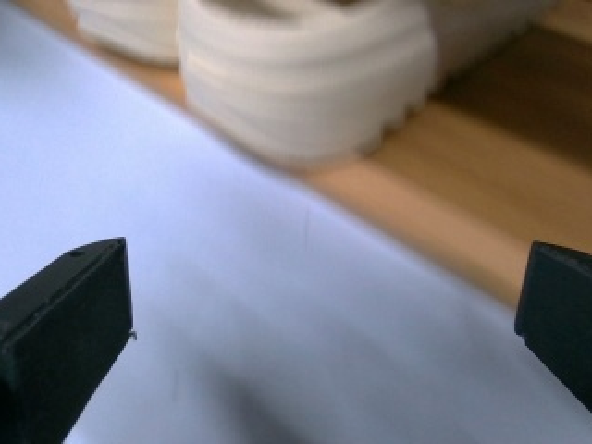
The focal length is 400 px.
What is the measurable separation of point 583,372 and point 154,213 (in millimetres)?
137

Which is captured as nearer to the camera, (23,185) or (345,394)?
(345,394)

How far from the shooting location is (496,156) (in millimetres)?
168

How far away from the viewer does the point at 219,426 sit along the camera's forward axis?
0.113m

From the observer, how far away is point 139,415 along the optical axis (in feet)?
0.376

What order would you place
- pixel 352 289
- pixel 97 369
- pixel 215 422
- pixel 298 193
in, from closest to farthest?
pixel 97 369 < pixel 215 422 < pixel 352 289 < pixel 298 193

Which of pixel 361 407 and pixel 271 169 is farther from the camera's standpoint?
pixel 271 169

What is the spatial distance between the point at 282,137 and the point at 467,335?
9.7cm

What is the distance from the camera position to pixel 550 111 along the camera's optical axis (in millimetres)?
183

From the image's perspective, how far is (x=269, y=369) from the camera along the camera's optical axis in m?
0.122

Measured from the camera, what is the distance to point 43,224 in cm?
15.2

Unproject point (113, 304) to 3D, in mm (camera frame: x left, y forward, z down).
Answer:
(36, 79, 16)

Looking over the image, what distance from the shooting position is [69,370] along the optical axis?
65 millimetres

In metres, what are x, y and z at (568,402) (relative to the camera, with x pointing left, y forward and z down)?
(-0.079, 0.118, 0.052)

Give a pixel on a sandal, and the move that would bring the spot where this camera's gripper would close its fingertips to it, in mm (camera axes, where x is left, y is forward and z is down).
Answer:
(308,78), offset (1, 29, -57)

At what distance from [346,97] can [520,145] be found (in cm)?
8.0

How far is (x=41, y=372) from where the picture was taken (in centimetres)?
5.8

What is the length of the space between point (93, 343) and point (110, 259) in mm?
16
